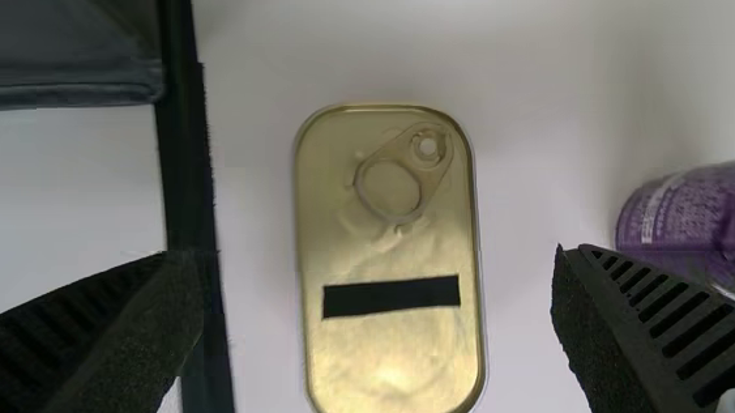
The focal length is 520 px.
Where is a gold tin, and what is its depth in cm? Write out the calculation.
Pixel: (381, 171)
Opposite edges: (301, 273), (477, 263)
Span in the image = √((477 - 301)² + (273 - 263)²) = 176 px
Real span ≈ 7.0 cm
Depth = focal length × real span / span in the image = 520 × 7.0 / 176 = 20.7 cm
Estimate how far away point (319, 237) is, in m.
0.20
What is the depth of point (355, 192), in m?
0.20
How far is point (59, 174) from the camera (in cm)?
18.5
